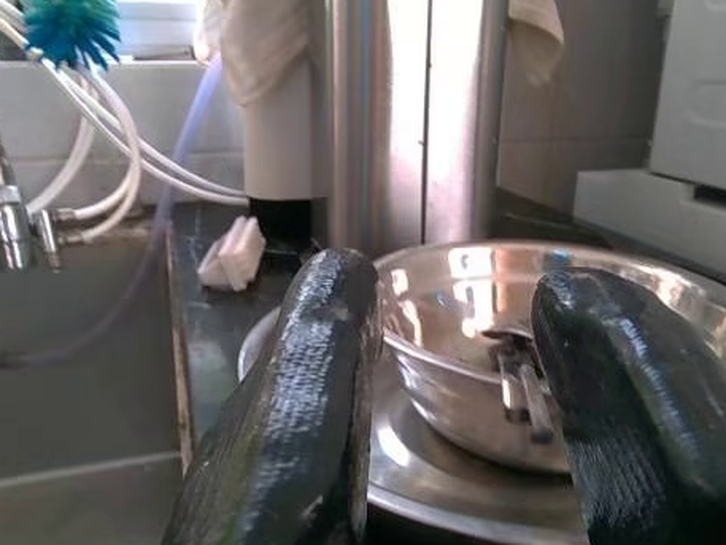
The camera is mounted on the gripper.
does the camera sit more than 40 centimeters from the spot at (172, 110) Yes
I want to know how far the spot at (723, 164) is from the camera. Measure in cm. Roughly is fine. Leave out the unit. 48
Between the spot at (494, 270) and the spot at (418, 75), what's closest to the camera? spot at (494, 270)
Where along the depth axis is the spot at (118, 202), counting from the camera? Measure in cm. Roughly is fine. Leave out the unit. 44
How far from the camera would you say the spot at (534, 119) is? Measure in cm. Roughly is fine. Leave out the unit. 69
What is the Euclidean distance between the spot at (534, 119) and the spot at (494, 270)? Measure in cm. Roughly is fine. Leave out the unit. 44
